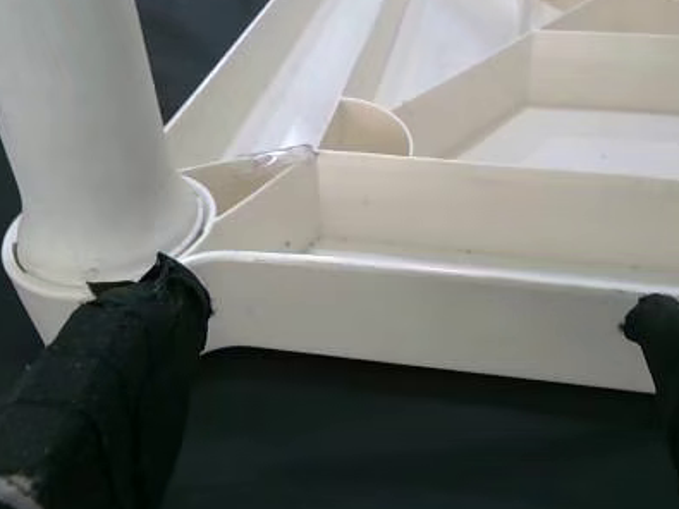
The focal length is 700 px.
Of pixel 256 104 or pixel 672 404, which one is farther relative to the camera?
pixel 256 104

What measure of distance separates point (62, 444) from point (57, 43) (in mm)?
105

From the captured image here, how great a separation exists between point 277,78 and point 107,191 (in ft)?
0.456

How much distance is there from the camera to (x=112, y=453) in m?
0.071

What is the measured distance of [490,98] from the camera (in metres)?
0.247

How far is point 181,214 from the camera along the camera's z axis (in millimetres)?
176

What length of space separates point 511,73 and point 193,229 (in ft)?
0.457

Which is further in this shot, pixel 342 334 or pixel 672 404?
pixel 342 334

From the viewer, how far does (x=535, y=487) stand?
159mm

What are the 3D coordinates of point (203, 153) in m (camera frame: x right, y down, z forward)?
(-0.044, -0.033, 0.231)

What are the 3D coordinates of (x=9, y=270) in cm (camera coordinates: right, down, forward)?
(-7.9, 0.4, 17.2)

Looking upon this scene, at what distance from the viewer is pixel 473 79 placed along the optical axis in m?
0.240

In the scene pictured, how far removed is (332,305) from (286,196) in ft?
0.148

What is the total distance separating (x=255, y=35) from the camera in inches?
10.91

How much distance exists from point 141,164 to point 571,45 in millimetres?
169

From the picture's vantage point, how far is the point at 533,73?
257 millimetres

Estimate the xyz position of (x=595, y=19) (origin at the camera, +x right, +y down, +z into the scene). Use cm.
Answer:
(10.5, -9.7, 27.6)

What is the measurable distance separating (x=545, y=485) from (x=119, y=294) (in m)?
0.112

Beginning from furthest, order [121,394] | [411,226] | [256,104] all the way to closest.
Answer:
[256,104] > [411,226] > [121,394]

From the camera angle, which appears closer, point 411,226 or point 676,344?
point 676,344

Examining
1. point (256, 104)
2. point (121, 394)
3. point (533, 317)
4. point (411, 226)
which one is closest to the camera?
point (121, 394)

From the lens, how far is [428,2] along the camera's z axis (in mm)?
370

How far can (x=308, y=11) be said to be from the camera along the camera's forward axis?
0.329m
